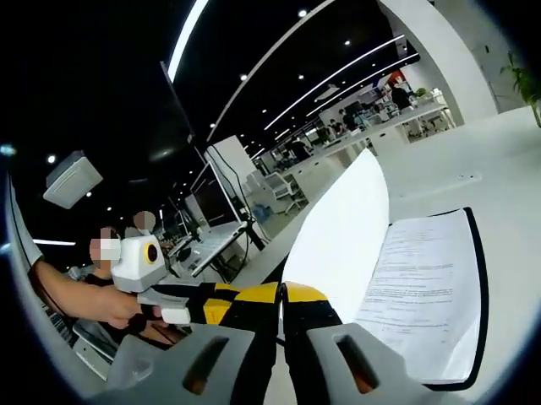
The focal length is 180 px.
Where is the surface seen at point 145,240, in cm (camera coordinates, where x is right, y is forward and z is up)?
(-16.2, 17.2, -4.2)

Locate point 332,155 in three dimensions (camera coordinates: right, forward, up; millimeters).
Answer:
(882, 2698, 821)

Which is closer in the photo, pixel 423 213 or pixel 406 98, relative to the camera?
pixel 423 213

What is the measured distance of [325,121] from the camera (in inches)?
211.24

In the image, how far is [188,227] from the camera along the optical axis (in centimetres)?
133.1

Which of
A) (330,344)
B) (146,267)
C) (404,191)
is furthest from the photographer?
(404,191)

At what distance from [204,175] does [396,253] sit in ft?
2.091

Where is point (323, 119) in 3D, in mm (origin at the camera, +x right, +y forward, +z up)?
(1533, 5368, 2945)

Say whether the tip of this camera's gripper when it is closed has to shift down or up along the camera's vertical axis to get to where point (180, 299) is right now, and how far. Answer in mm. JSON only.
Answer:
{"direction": "down", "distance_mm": 45}

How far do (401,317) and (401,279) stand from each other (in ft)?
0.216

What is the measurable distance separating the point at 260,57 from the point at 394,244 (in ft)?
10.861

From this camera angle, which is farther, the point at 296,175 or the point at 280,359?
the point at 296,175

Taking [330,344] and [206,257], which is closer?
[330,344]

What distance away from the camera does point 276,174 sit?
11.091 ft

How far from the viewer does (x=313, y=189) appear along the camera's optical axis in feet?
9.500

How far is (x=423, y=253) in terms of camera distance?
208 millimetres

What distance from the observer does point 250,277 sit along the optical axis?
52.2 cm

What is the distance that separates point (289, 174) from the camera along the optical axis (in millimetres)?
3379

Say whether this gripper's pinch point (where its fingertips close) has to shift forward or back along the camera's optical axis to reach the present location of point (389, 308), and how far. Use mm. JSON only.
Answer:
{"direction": "forward", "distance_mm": 49}

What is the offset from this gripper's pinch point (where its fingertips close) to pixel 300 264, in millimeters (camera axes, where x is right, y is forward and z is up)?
(13, 1, 19)

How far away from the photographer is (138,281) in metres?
0.142

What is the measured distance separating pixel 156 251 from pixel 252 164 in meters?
4.783

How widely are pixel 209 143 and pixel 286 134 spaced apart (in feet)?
8.358

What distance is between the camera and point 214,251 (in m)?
0.519

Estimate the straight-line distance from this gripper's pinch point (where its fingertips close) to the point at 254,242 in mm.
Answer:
694

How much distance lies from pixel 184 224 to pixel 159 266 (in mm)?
1284

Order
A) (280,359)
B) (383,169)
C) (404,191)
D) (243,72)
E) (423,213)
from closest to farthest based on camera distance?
1. (280,359)
2. (423,213)
3. (404,191)
4. (383,169)
5. (243,72)
